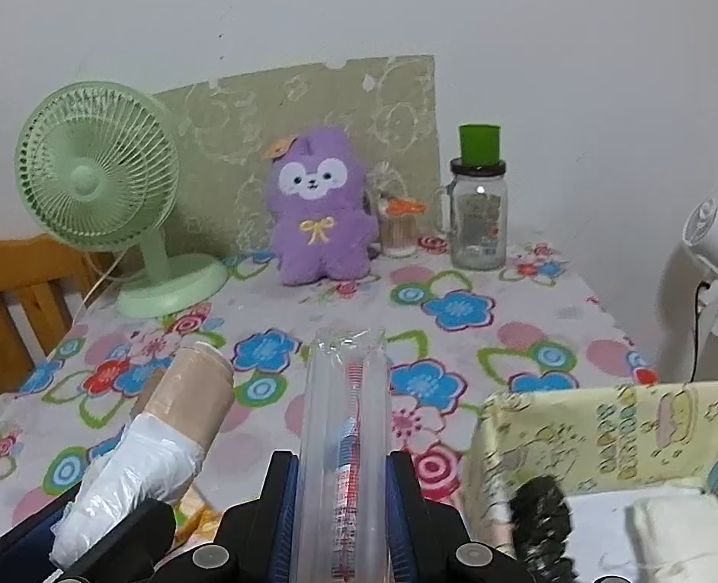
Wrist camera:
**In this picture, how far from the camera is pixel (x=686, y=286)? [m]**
The camera is 0.783 metres from pixel (x=686, y=286).

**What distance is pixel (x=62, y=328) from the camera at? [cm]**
Somewhere near 78.6 centimetres.

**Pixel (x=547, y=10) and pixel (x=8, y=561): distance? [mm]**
Just about 807 millimetres.

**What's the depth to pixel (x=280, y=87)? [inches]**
Somewhere near 25.5 inches.

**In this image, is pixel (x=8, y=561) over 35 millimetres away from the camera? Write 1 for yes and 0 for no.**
1

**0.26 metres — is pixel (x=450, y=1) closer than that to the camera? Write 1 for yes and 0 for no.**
0

